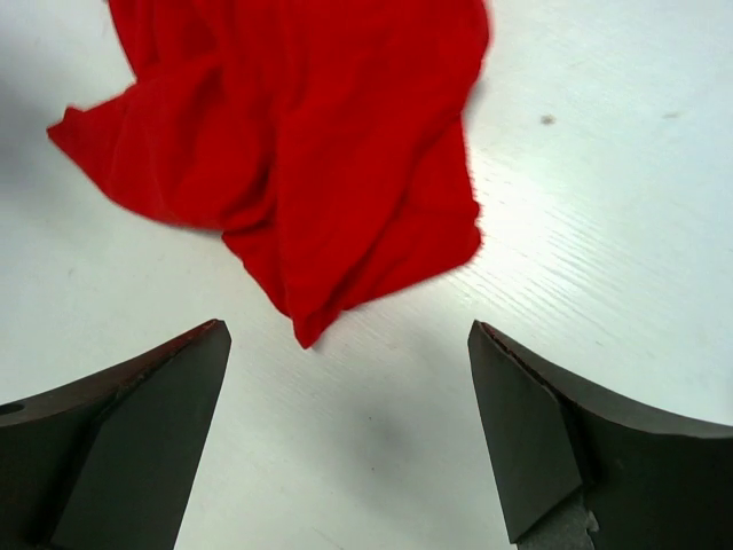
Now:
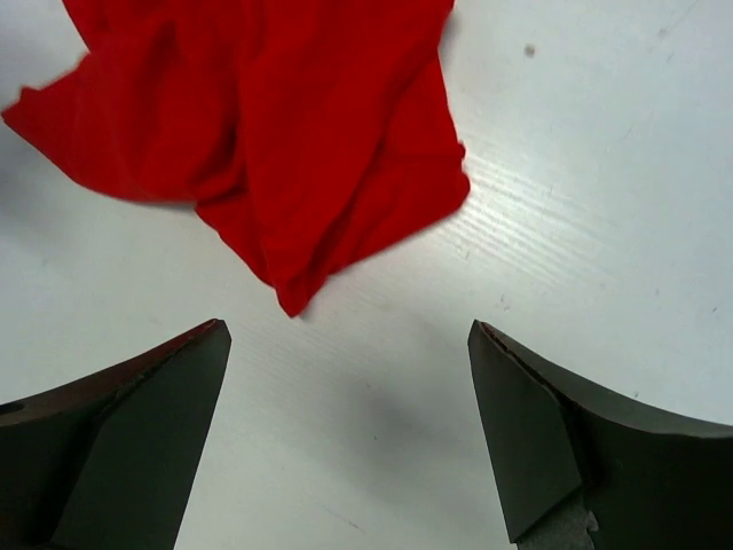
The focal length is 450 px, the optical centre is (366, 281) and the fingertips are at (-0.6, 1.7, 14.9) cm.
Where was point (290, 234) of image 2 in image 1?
[312, 272]
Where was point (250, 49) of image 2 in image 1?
[291, 100]
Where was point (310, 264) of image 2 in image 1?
[328, 299]
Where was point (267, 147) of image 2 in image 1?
[299, 191]
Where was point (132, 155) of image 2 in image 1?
[168, 182]
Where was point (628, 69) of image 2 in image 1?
[637, 146]
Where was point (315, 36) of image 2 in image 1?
[352, 93]
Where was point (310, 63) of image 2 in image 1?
[345, 117]
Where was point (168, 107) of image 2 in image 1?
[208, 141]
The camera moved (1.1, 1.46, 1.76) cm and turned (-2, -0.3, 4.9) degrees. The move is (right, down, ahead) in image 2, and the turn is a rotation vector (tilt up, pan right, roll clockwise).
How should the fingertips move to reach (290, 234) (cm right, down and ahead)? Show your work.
Match in image 1: (312, 272)
Lens distortion: small
Corrected for the turn = (312, 272) rotated by (2, 0.3, -4.9) degrees = (313, 261)
Shift in y = 261 - 234 = 27 px
Pixels from centre = 261 - 281 = -20 px
Depth = (focal length * move down - pixels from centre * move ahead) / shift = (450 * 1.46 - (-20) * 1.76) / 27 = (657 - (-35.2)) / 27 = 692.2 / 27 = 25.6 cm
Right of the camera = (x - centre x) * depth / focal length = (290 - 366) * 25.6 / 450 = -4.3 cm
Down from the camera = (y - centre y) * depth / focal length = (234 - 281) * 25.6 / 450 = -2.7 cm
From the fingertips = (right, down, depth) - fingertips = (-4.3, -2.7, 25.6) - (-0.6, 1.7, 14.9) = (-3.7, -4.4, 10.7) cm
Would the fingertips close on that exact spot? no
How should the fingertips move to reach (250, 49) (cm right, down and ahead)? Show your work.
Match in image 1: (291, 100)
Lens distortion: small
Corrected for the turn = (291, 100) rotated by (2, 0.3, -4.9) degrees = (276, 89)
Shift in y = 89 - 49 = 40 px
Pixels from centre = 89 - 281 = -192 px
Depth = (focal length * move down - pixels from centre * move ahead) / shift = (450 * 1.46 - (-192) * 1.76) / 40 = (657 - (-337.92)) / 40 = 994.92 / 40 = 24.9 cm
Right of the camera ≈ -6.5 cm
Down from the camera ≈ -13.0 cm
From the fingertips = (right, down, depth) - fingertips = (-6.5, -13.0, 24.9) - (-0.6, 1.7, 14.9) = (-5.9, -14.7, 10.0) cm
Would the fingertips close on that exact spot? no
